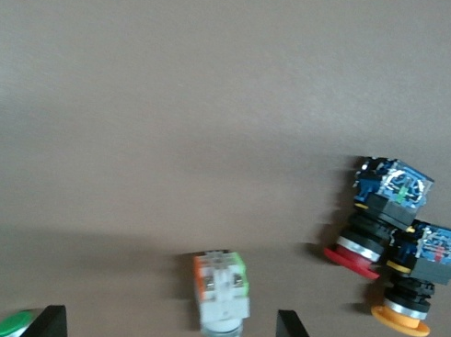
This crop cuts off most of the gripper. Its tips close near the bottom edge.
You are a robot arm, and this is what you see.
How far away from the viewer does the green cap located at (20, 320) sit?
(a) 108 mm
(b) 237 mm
(b)
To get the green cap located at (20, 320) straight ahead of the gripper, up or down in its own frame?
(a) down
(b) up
(a)
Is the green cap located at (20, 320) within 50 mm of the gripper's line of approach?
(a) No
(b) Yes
(a)
